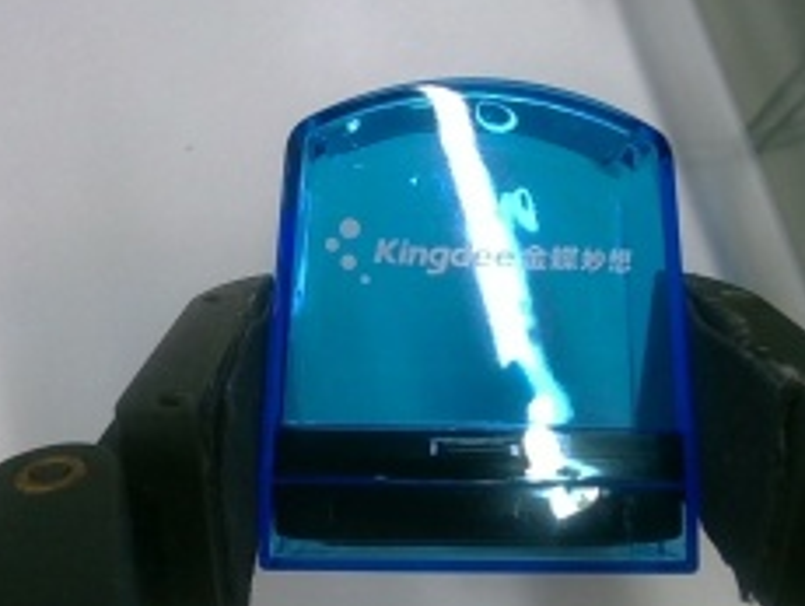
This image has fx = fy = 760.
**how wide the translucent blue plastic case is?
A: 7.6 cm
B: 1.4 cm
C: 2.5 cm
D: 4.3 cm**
D

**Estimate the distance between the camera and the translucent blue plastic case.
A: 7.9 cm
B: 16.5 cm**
A

